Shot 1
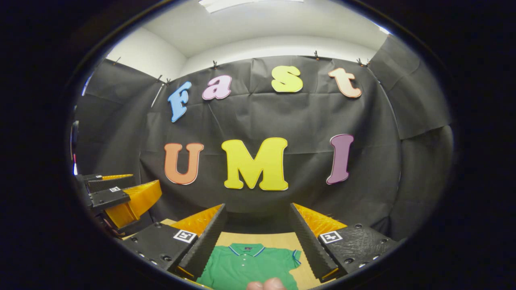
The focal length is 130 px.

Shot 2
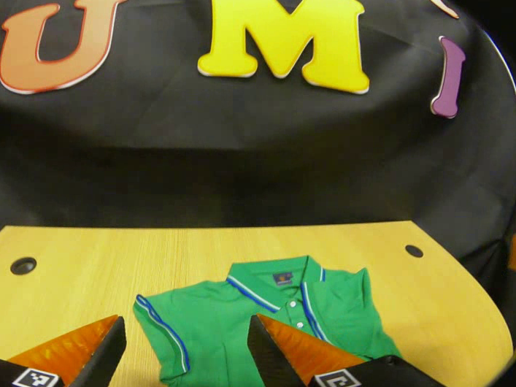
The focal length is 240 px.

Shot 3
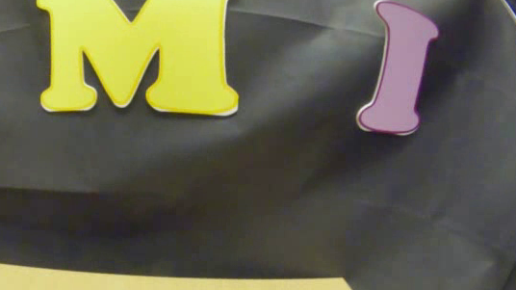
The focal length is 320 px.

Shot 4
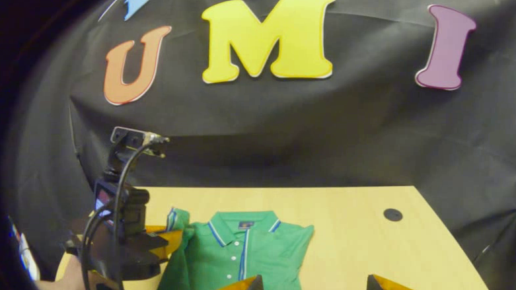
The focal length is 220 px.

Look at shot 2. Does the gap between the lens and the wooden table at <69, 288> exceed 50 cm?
no
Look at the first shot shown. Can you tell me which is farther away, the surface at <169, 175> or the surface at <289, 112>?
The surface at <169, 175>.
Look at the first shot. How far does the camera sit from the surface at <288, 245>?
Roughly 51.4 cm.
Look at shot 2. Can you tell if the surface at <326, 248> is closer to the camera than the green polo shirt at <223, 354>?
no
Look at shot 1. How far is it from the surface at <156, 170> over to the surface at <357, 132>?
Just about 128.2 cm.
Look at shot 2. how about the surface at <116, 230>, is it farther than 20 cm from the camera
yes
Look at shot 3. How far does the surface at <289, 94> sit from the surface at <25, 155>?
Around 47.9 cm, point to point.
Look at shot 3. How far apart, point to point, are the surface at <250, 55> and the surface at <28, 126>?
About 40.7 cm.
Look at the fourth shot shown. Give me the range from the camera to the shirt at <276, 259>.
33.7 cm or so.
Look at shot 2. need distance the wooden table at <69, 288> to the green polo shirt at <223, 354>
Around 23.4 cm.
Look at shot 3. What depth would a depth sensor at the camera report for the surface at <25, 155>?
About 47.1 cm from the camera.
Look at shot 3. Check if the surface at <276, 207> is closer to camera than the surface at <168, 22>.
no
